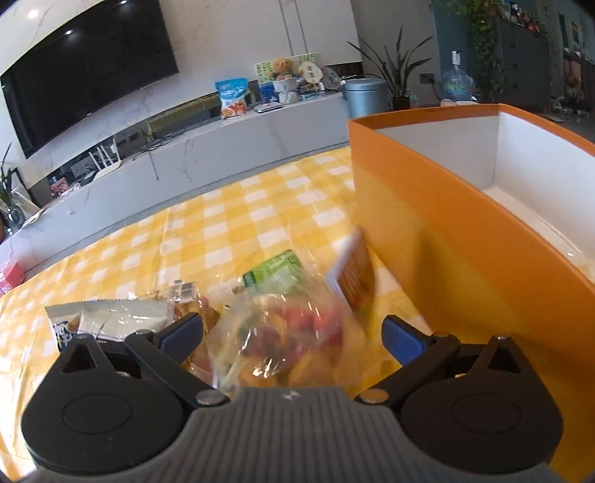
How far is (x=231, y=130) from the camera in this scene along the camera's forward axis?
1.349 m

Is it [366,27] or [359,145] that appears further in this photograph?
[366,27]

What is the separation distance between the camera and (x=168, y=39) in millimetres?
1065

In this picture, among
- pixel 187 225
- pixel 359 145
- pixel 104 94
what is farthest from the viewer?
pixel 104 94

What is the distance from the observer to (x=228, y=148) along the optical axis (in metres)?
1.398

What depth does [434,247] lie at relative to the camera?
14.2 centimetres

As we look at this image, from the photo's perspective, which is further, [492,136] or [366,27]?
[366,27]

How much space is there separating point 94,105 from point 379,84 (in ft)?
5.173

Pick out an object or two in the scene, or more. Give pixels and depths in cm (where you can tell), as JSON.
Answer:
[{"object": "green pack", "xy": [272, 275]}, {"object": "orange box", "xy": [446, 230], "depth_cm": 12.5}, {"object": "brown card pack", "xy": [353, 275]}]

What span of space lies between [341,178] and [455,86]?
1992 millimetres

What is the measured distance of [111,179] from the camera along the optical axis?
1.275m

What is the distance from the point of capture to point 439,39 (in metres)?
1.453

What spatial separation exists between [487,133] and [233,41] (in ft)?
5.167

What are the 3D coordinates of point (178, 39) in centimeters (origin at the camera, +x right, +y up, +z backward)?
(-64.0, 119.6, -114.0)

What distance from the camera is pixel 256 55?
4.360ft

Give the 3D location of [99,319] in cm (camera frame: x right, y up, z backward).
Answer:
(-11.5, -4.0, -13.5)

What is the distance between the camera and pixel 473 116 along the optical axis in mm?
217

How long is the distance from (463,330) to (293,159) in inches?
57.46
